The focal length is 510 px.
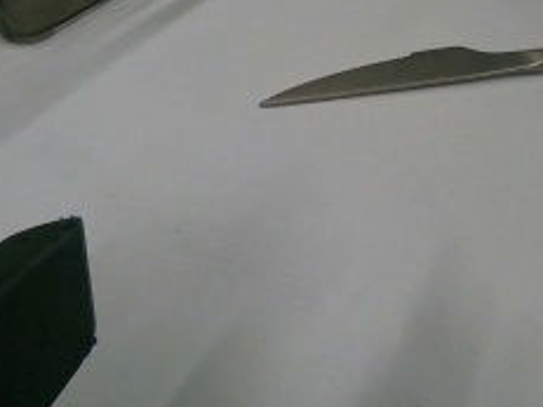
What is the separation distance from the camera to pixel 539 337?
0.14 meters

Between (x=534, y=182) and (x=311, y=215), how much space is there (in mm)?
84

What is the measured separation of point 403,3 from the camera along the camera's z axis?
24.4 cm

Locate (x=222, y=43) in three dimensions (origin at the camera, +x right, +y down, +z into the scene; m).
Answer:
(-0.020, -0.066, 0.210)

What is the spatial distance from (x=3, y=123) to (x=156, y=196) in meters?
0.06

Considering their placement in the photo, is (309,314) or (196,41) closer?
(309,314)

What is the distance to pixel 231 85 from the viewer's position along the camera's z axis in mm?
195

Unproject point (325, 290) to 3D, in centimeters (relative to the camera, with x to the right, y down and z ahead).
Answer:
(1.5, 2.5, 14.5)

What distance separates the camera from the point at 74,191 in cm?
15.9

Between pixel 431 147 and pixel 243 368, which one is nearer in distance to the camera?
pixel 243 368

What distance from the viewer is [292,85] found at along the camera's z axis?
0.651 feet

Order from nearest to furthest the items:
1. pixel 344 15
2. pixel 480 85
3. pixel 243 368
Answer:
pixel 243 368
pixel 480 85
pixel 344 15

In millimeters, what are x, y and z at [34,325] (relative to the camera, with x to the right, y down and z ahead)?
(-32, 16, 70)

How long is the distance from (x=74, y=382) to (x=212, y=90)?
112 mm

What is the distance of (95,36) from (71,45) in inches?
0.41

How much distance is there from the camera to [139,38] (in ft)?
0.68

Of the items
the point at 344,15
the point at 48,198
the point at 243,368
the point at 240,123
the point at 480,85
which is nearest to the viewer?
the point at 243,368

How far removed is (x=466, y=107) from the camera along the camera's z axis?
20.0 centimetres

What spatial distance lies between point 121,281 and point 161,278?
1.1 centimetres

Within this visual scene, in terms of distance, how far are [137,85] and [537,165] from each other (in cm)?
15.0

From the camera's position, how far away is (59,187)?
0.16 metres

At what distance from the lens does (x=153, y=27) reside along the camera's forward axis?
8.39 inches

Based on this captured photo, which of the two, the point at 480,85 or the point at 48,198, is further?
the point at 480,85
